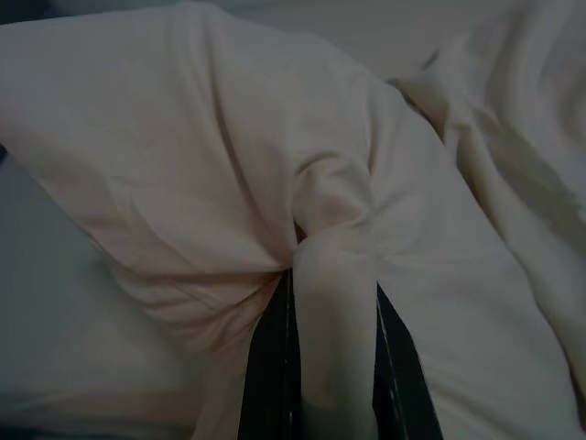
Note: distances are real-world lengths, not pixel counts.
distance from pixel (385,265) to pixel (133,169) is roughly 8.1 cm
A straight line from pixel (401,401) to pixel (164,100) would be 10.3 cm long.
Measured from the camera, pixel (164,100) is 11.5 cm away.
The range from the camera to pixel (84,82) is 11.8 cm.
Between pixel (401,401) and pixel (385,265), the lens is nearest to pixel (401,401).
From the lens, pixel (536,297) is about 15.6 cm away.
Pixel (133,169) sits 10.9 cm from the camera.
